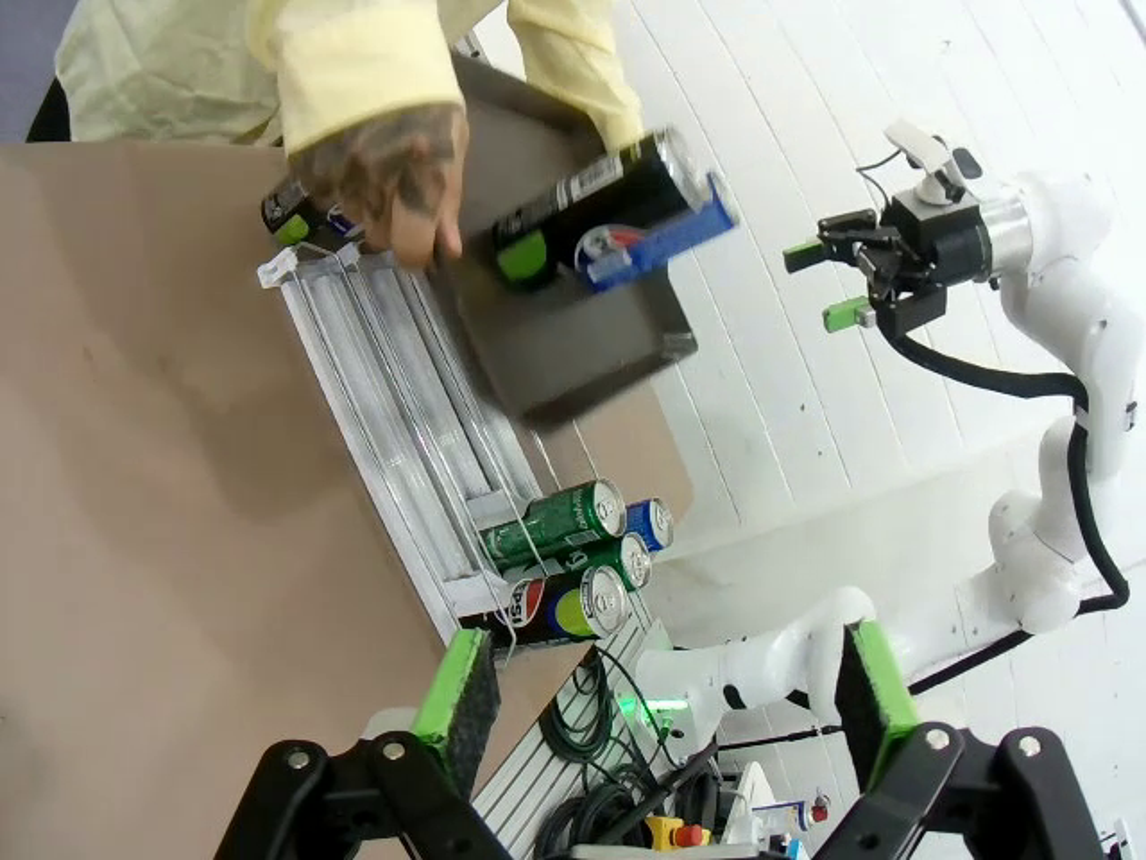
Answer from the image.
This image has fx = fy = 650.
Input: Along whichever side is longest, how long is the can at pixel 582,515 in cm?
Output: ~12.8 cm
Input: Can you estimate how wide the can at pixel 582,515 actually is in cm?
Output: ~4.5 cm
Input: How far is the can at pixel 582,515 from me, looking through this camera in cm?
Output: ~51.8 cm
